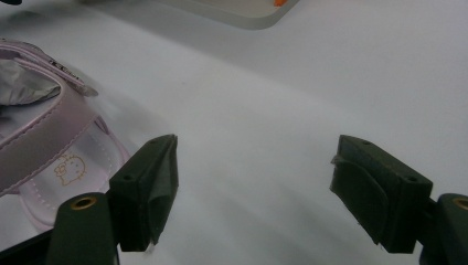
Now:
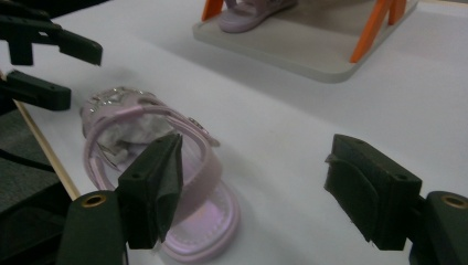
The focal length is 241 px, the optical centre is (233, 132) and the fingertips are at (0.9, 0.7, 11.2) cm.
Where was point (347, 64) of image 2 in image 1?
[270, 8]
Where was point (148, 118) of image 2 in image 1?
[15, 70]
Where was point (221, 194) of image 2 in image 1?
[108, 152]
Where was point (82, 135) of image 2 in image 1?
out of view
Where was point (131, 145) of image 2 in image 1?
[5, 108]
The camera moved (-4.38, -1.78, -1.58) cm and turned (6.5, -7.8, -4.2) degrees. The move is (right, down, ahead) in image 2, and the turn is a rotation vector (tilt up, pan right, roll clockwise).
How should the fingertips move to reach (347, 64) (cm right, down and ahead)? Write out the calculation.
Same point in image 1: (270, 8)
Lens distortion: small
Corrected for the turn = (270, 8) rotated by (-6.5, 7.8, 4.2) degrees = (310, 42)
Parallax in x = 310 - 347 = -37 px
Pixels from centre = 310 - 233 = 77 px
Depth = (focal length * move right - pixels from centre * move ahead) / parallax = (241 * (-4.38) - 77 * (-1.58)) / (-37) = (-1055.58 - (-121.66)) / (-37) = -933.92 / (-37) = 25.2 cm
Right of the camera = (x - centre x) * depth / focal length = (347 - 233) * 25.2 / 241 = 11.9 cm
Down from the camera = (y - centre y) * depth / focal length = (64 - 132) * 25.2 / 241 = -7.1 cm
From the fingertips = (right, down, depth) - fingertips = (11.9, -7.1, 25.2) - (0.9, 0.7, 11.2) = (11.0, -7.8, 14.0) cm
Would the fingertips close on that exact spot? no
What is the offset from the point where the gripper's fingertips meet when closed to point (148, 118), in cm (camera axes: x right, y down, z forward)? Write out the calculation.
Same point in image 1: (15, 70)
Lens distortion: small
Corrected for the turn = (15, 70) rotated by (-6.5, 7.8, 4.2) degrees = (76, 90)
Parallax in x = 76 - 148 = -72 px
Pixels from centre = 76 - 233 = -157 px
Depth = (focal length * move right - pixels from centre * move ahead) / parallax = (241 * (-4.38) - (-157) * (-1.58)) / (-72) = (-1055.58 - 248.06) / (-72) = -1303.64 / (-72) = 18.1 cm
Right of the camera = (x - centre x) * depth / focal length = (148 - 233) * 18.1 / 241 = -6.4 cm
Down from the camera = (y - centre y) * depth / focal length = (118 - 132) * 18.1 / 241 = -1.1 cm
From the fingertips = (right, down, depth) - fingertips = (-6.4, -1.1, 18.1) - (0.9, 0.7, 11.2) = (-7.3, -1.8, 6.9) cm
Would the fingertips close on that exact spot? no
